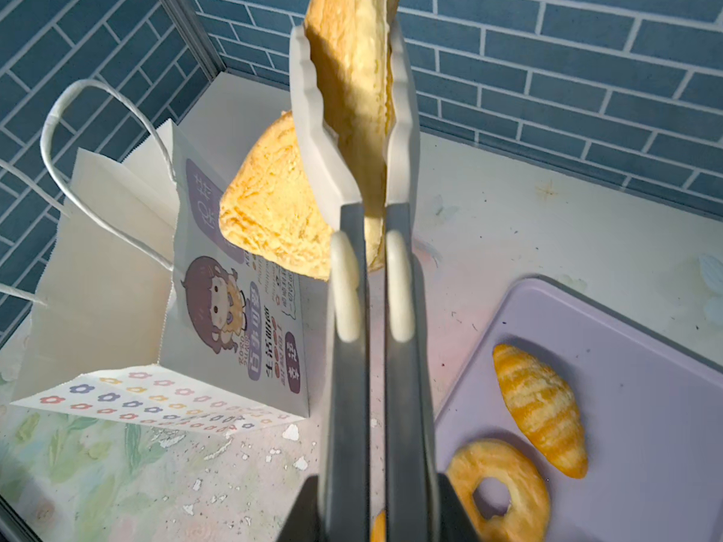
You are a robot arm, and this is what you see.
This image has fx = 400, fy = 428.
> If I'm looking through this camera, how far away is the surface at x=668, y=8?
about 36.6 centimetres
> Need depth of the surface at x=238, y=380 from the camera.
about 36.5 centimetres
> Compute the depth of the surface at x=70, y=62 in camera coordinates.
about 64.8 centimetres
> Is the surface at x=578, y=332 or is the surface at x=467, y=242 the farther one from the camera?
the surface at x=467, y=242
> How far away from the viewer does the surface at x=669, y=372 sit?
about 44.5 centimetres
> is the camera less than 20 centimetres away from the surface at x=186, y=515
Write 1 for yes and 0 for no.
0
